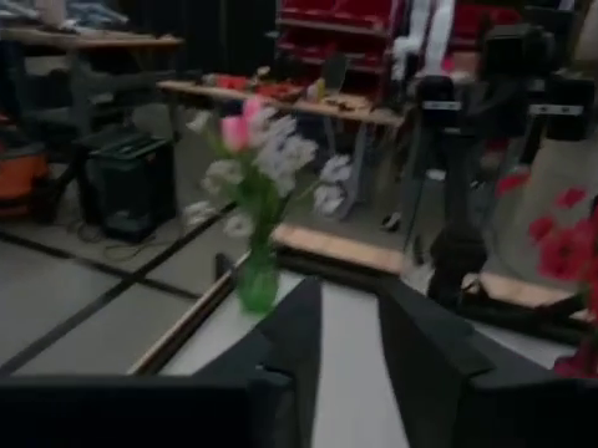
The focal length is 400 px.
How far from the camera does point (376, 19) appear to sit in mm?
3847

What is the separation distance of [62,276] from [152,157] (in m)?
0.824

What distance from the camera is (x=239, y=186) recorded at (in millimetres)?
558

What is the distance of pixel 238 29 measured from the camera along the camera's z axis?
14.280ft

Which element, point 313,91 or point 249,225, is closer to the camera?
point 249,225

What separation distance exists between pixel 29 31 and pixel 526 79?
12.741ft

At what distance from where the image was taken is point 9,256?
225.1cm

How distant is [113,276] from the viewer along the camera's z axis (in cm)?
216.1

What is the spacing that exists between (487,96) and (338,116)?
7.748 feet

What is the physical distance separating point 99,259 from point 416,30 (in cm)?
228.7

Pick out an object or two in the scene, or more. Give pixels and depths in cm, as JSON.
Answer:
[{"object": "green vase", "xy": [258, 280], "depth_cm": 65.8}, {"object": "pink tulip", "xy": [236, 131], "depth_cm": 50.8}]

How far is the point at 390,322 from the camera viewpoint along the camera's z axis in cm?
9.3

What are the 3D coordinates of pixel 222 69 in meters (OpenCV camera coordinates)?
(-0.692, -1.408, 3.703)

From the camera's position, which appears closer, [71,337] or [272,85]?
[71,337]

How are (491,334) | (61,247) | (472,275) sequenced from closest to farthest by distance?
1. (491,334)
2. (472,275)
3. (61,247)

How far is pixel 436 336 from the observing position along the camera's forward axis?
0.070m

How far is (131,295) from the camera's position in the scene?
2.029 meters

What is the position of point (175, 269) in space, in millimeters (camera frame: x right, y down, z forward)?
(-686, 253, 2274)
